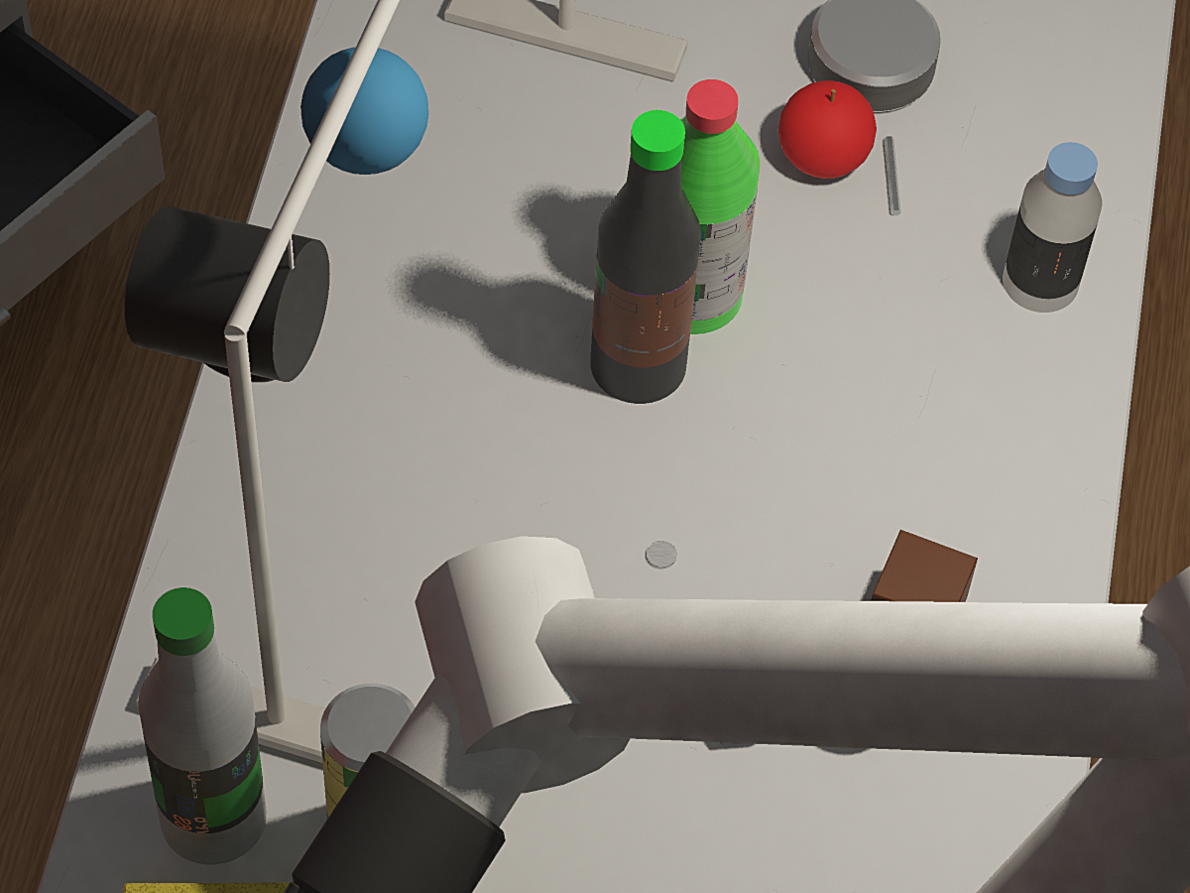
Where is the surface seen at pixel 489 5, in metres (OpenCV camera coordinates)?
(-0.070, -0.293, 2.062)

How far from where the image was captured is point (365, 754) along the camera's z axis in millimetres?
1623

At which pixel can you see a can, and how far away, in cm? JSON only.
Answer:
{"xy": [876, 49], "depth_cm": 202.4}

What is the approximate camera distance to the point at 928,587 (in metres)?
1.79

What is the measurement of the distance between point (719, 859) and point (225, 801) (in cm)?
28.2

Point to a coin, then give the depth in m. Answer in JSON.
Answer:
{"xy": [661, 555], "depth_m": 1.849}

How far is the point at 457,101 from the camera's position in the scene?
203.2 cm

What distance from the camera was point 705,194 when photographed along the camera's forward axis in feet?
5.98

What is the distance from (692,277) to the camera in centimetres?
182.4

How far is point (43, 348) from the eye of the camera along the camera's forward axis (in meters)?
3.00

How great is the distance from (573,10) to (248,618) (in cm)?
48.5

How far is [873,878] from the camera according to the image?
1.74 metres

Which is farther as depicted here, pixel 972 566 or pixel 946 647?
pixel 972 566

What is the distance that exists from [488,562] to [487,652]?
0.148ft

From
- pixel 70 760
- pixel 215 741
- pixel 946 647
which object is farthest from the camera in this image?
pixel 70 760

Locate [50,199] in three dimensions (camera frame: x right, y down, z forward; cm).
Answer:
(-49.9, -22.6, 283.7)

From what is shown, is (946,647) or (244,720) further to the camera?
(244,720)

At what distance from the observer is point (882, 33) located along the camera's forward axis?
203.1cm

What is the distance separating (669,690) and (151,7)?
2.02m
